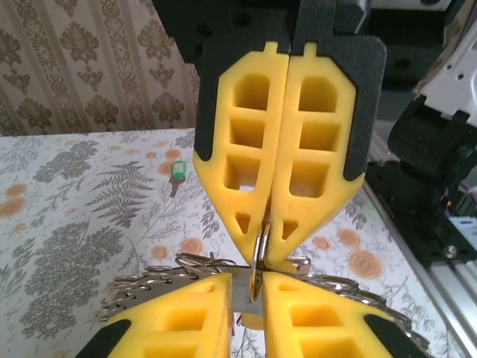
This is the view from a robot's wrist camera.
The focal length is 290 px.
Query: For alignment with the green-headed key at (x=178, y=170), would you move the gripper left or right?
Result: From what I can see, left.
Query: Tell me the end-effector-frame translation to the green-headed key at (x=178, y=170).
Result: Move the gripper 0.107m left, 0.126m down and 0.372m forward.
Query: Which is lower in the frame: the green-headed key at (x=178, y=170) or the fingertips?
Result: The fingertips are lower in the frame.
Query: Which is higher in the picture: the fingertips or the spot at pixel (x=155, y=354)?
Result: In the picture, the fingertips appear higher than the spot at pixel (x=155, y=354).
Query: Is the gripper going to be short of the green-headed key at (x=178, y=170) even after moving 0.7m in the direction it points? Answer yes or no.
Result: no
